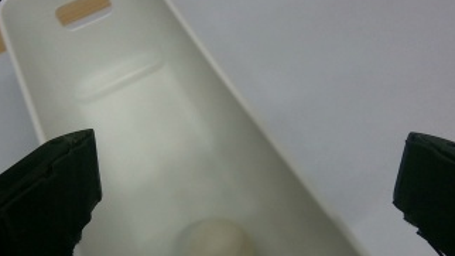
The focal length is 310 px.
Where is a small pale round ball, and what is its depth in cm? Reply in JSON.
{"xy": [219, 253], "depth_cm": 20.2}
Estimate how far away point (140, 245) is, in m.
0.210
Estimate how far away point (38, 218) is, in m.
0.063
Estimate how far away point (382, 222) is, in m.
0.205
